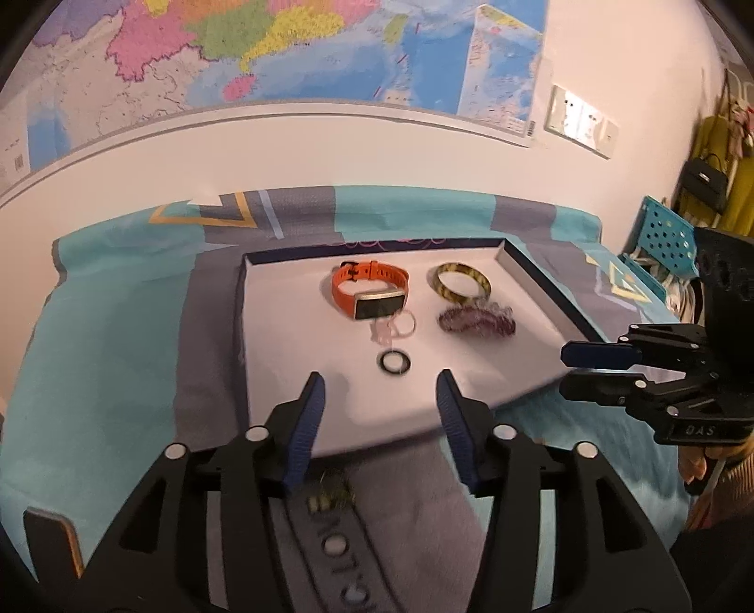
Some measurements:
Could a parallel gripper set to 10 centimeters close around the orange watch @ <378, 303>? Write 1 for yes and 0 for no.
1
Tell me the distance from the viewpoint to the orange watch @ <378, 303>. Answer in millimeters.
about 228 millimeters
